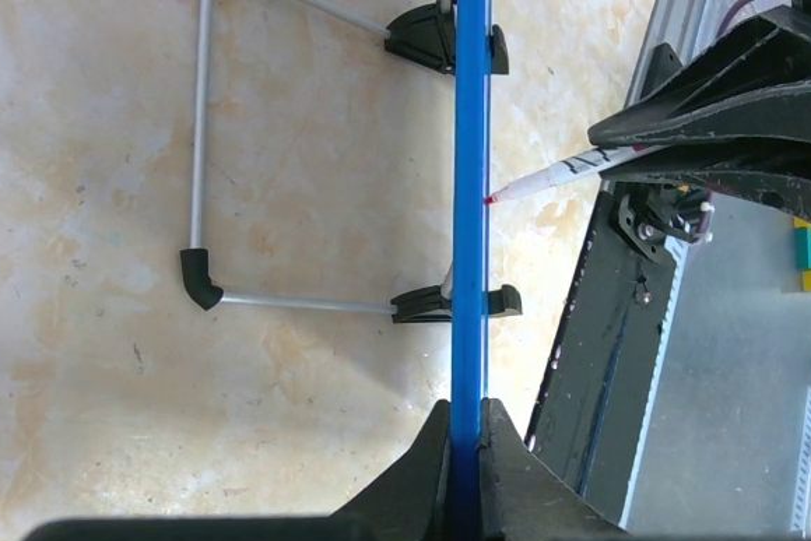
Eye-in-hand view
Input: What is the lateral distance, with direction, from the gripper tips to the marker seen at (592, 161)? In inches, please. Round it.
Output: 2 inches right.
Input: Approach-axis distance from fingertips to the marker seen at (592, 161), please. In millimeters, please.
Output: Roughly 147 millimeters.
